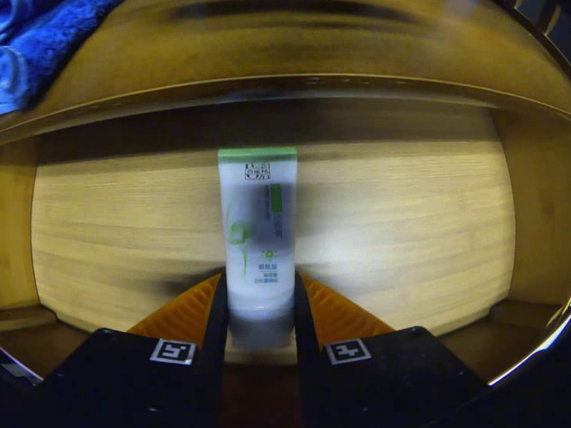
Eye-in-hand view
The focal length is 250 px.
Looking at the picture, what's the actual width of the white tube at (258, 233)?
Around 3.3 cm across.
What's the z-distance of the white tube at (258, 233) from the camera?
11.7 cm from the camera.
